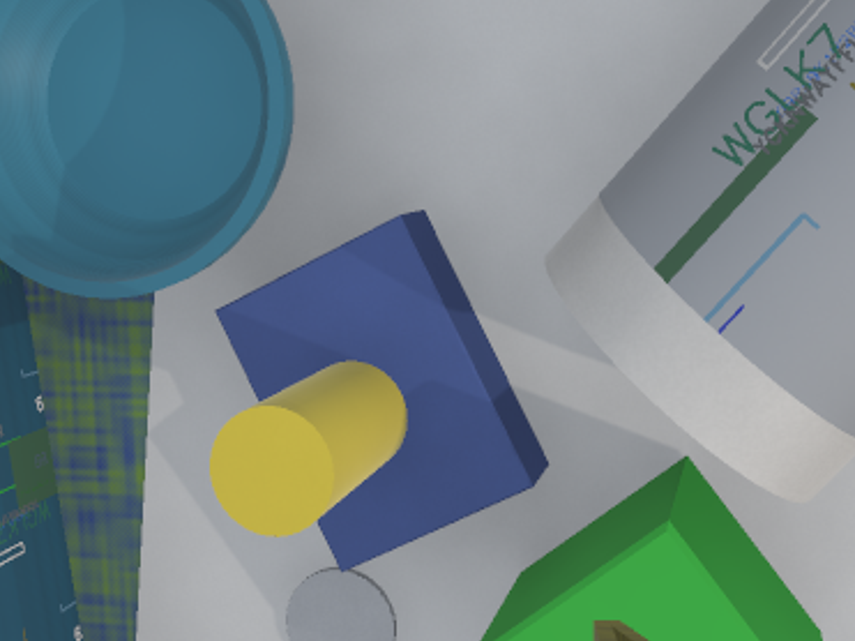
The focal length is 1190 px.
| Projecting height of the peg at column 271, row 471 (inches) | 1.6 inches |
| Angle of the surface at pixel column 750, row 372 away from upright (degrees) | 78° |
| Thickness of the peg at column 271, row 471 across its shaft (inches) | 0.9 inches |
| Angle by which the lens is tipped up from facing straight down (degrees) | 19° |
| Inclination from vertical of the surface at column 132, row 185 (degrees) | 90° |
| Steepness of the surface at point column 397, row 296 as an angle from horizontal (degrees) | 0° |
